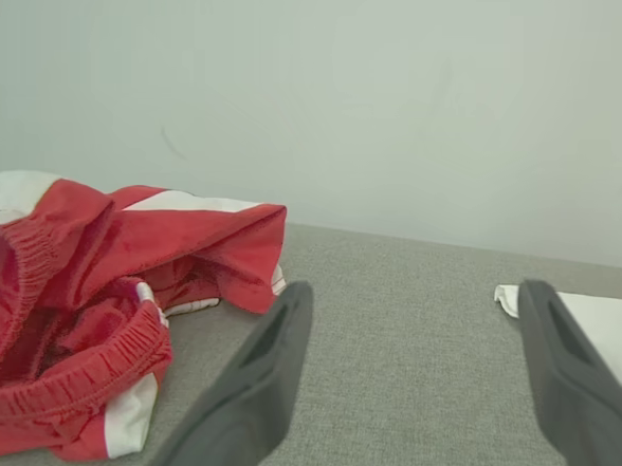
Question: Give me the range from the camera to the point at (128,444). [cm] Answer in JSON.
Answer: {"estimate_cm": 22.8}

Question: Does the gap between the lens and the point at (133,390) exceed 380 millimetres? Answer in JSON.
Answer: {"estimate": false}

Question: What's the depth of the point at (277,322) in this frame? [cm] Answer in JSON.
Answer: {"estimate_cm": 9.8}

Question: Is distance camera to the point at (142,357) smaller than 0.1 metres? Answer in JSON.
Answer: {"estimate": false}

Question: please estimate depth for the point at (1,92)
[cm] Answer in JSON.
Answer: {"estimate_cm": 67.8}

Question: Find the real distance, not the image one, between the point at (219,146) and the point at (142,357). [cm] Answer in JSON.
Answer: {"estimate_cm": 43.5}

